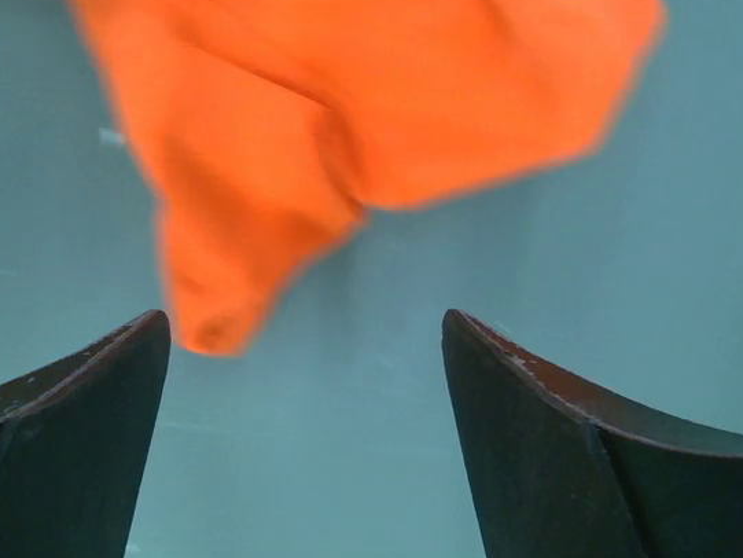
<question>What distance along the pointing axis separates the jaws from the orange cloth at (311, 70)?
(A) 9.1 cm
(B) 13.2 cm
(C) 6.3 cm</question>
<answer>(A) 9.1 cm</answer>
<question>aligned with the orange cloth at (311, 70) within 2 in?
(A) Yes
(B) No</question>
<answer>(A) Yes</answer>
